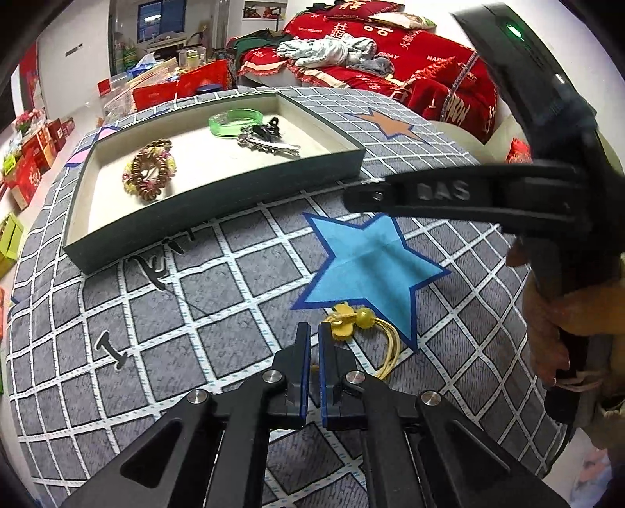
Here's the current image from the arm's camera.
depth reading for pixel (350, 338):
14.6 cm
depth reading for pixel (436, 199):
7.3 cm
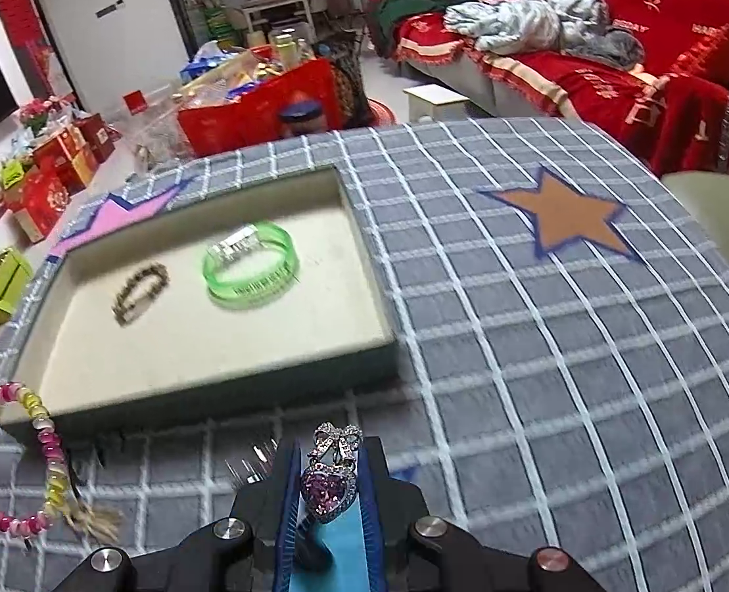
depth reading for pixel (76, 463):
20.1 cm
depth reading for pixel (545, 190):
35.9 cm
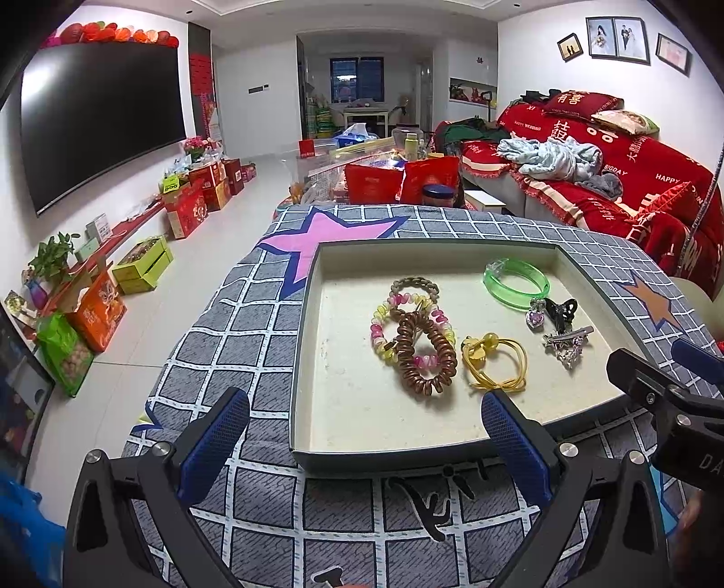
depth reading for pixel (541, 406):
16.2 cm
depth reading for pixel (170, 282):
130.6 cm
